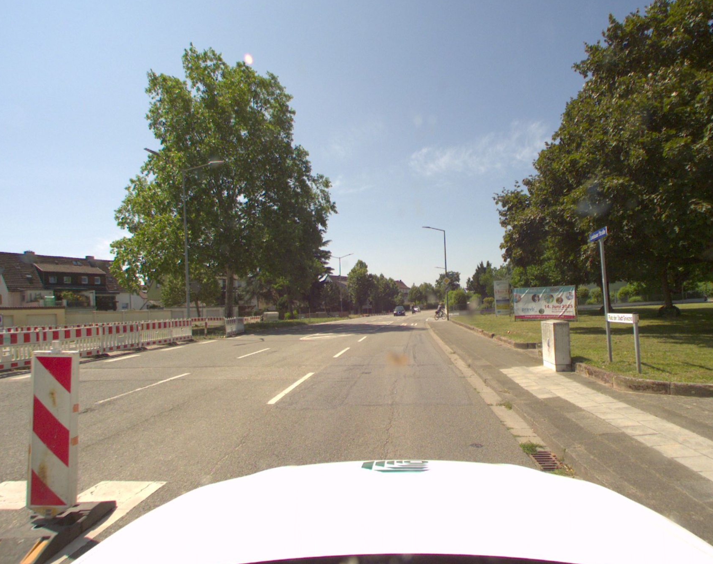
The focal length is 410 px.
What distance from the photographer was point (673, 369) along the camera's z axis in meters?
6.31

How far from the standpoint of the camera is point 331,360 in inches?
466

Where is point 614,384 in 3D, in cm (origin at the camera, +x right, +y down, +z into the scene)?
(414, 163, 615)

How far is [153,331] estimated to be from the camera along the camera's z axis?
17.3 meters

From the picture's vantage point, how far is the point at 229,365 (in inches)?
447

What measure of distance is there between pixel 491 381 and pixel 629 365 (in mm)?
2378

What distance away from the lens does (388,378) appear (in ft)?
27.9

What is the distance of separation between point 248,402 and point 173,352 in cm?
993

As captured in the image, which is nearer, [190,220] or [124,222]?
[190,220]

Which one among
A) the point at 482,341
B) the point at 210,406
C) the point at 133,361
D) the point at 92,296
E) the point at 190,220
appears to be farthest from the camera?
the point at 92,296

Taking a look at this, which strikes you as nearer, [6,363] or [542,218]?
[6,363]

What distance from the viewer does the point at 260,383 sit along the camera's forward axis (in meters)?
8.42

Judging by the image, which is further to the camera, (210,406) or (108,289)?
(108,289)

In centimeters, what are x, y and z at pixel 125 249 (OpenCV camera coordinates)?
(-1513, -207, 2851)

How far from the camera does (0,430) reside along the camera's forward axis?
5.65 metres

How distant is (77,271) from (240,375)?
6962 centimetres

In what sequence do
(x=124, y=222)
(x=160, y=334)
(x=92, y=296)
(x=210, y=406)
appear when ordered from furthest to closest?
1. (x=92, y=296)
2. (x=124, y=222)
3. (x=160, y=334)
4. (x=210, y=406)

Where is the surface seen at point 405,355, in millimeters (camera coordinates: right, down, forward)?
(1547, 2250, 12423)

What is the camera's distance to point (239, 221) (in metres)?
37.9

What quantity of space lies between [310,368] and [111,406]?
4428mm

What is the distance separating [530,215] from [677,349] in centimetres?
688

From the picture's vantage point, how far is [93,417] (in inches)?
246

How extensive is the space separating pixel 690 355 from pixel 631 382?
2.84 metres
